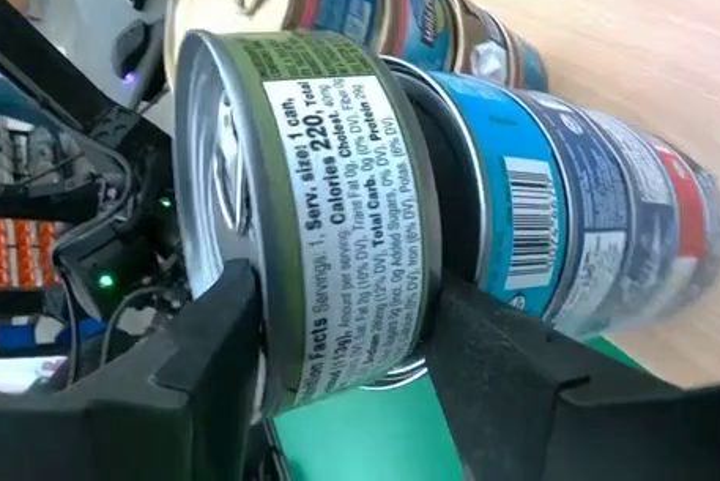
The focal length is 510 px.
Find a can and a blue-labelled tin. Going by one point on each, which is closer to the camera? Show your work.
Can: at (306, 190), depth: about 8.5 cm
Blue-labelled tin: at (586, 158), depth: about 13.6 cm
Depths: 8.5 < 13.6
Closer to the camera: can
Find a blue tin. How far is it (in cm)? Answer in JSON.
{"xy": [523, 251], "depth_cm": 11.6}
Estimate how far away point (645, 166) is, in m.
0.159
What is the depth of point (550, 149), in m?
0.128
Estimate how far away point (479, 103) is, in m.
0.126
